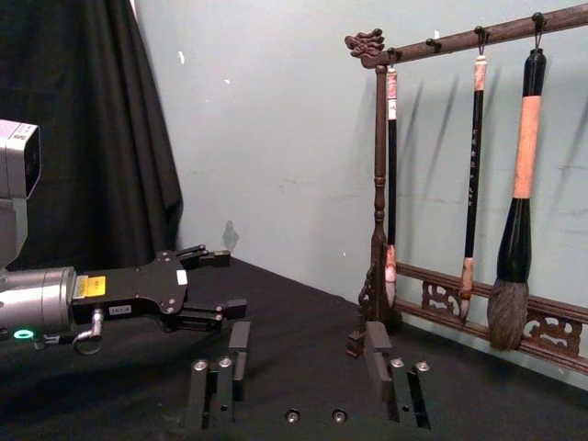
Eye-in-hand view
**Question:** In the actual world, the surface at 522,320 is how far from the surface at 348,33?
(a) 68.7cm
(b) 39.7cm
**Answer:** b

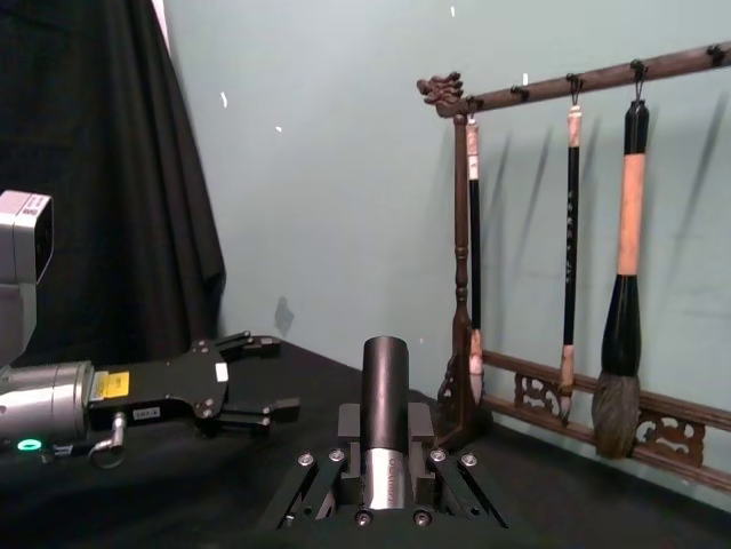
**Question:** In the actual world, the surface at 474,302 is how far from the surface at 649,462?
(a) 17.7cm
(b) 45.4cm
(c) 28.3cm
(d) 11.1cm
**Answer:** a

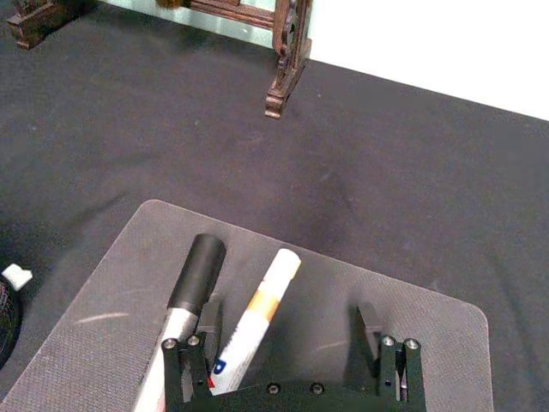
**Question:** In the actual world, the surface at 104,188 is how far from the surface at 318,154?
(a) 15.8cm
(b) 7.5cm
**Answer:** a

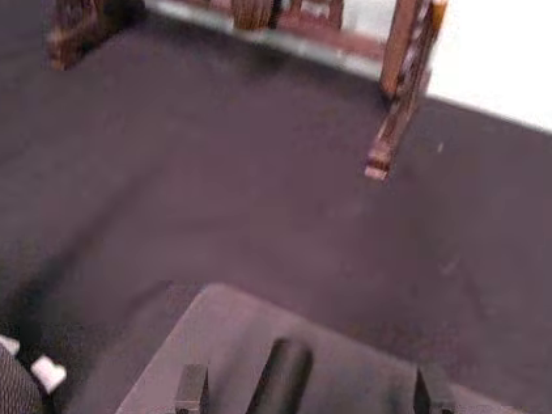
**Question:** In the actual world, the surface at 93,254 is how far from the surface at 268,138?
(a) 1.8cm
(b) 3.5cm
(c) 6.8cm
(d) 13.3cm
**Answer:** d

